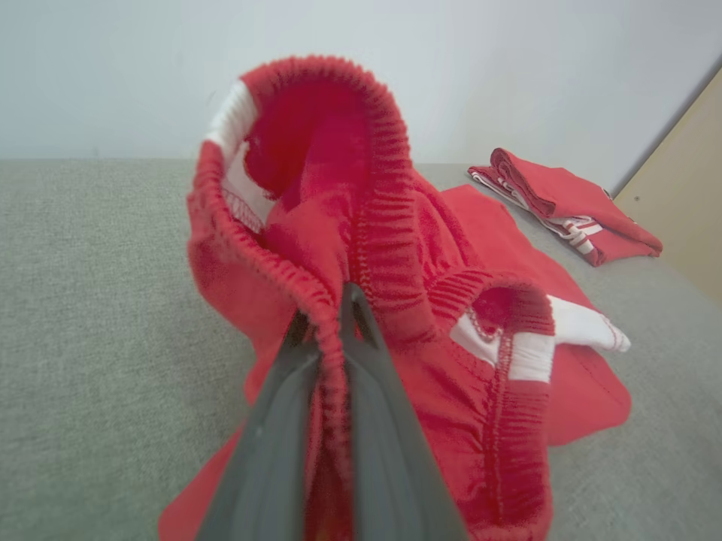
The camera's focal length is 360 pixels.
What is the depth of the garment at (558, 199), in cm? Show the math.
Real size ≈ 18.9 cm
Endpoints: (493, 151), (635, 255)
Apparent size = √((635 − 493)² + (255 − 151)²) = 176 px
Depth = focal length × real size ÷ apparent size = 360 × 18.9 ÷ 176 = 38.7 cm
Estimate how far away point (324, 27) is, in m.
0.43
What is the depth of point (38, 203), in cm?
19.1
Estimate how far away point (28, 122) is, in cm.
36.2
